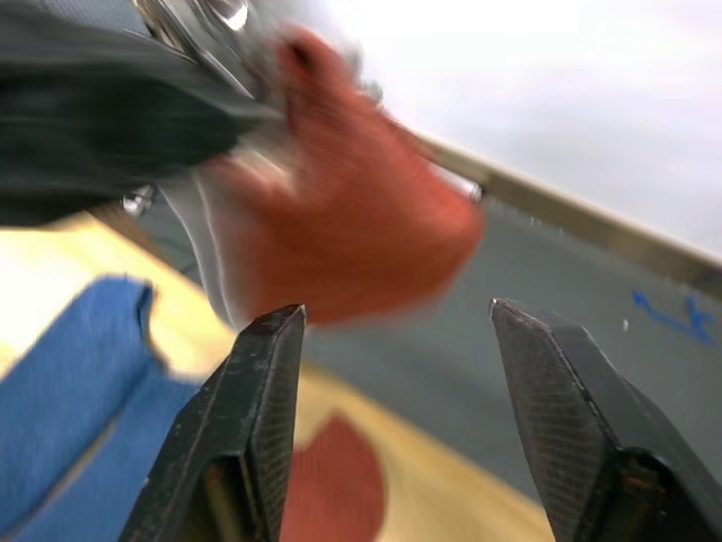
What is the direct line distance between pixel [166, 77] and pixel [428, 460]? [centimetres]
22.1
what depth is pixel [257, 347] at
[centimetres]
7.5
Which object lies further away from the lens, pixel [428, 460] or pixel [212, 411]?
pixel [428, 460]
